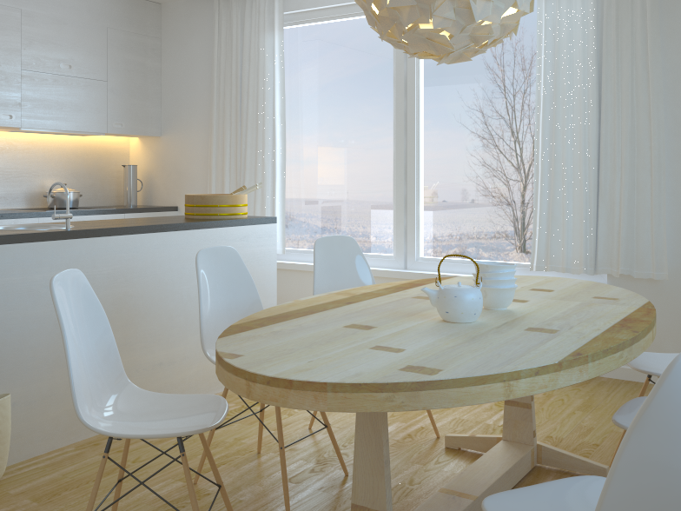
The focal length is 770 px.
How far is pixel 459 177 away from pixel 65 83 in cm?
301

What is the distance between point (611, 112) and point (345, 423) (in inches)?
93.9

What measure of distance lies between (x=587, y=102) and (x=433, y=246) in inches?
56.0

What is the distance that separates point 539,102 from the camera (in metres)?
4.78

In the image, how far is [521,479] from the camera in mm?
3159

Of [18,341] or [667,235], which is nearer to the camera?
[18,341]

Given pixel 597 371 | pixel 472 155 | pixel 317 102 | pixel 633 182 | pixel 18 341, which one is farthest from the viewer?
pixel 317 102

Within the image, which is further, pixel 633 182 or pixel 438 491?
pixel 633 182

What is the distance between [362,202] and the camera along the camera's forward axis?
222 inches

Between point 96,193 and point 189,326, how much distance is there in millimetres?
2860

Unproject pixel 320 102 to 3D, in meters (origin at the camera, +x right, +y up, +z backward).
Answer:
(-0.15, 1.16, -5.76)

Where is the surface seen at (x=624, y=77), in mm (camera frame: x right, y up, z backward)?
(1643, 1031, -4468)

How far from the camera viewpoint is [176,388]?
4.02 meters

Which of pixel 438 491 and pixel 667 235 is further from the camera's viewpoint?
pixel 667 235

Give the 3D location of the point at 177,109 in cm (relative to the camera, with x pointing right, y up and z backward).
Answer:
(-139, 124, -640)

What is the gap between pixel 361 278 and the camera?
152 inches

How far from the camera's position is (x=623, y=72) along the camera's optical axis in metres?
4.47

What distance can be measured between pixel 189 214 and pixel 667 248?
276 centimetres

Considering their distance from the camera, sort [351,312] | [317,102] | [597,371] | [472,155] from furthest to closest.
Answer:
[317,102] → [472,155] → [351,312] → [597,371]

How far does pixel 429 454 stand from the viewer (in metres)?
3.42

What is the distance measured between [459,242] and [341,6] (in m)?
1.94

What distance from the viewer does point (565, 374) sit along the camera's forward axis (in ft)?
6.49

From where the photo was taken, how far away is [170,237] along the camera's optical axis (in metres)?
3.90
